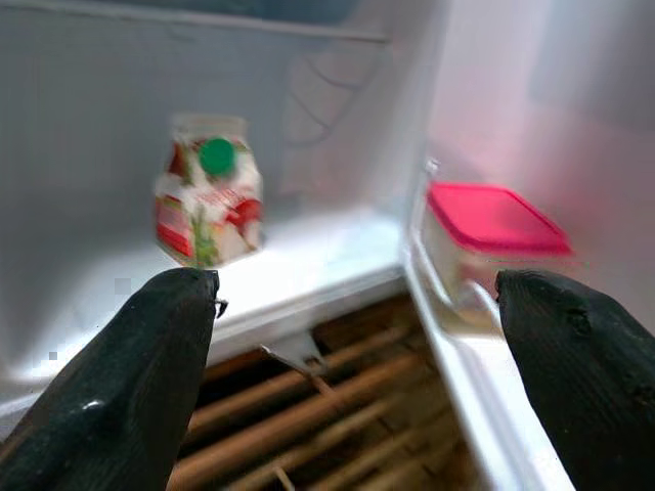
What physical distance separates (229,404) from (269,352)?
0.164 feet

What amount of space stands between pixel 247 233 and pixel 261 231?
4.8 cm

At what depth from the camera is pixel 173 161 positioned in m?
0.312

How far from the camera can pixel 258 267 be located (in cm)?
35.0

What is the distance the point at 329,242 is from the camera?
403 mm

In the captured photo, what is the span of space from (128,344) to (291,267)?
29.5 centimetres

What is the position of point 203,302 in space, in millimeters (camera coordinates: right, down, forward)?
(-26, 13, 87)

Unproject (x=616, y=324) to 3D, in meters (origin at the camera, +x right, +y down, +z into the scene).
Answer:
(0.047, 0.014, 0.067)

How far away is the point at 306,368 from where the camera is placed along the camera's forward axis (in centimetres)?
32.3

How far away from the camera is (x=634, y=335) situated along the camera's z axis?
6.5 centimetres

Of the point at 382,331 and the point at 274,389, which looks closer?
the point at 274,389

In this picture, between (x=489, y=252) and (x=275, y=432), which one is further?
(x=275, y=432)

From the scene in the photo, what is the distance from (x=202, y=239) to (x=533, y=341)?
27.9 centimetres

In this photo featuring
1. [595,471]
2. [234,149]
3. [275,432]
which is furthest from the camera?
[234,149]

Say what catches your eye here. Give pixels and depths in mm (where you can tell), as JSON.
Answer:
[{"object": "carton", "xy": [210, 189], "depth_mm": 317}, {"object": "box", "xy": [492, 220]}]

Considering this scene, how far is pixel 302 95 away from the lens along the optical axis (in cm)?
45.1

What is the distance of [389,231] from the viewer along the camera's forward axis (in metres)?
0.433

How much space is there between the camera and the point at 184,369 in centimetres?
7.6
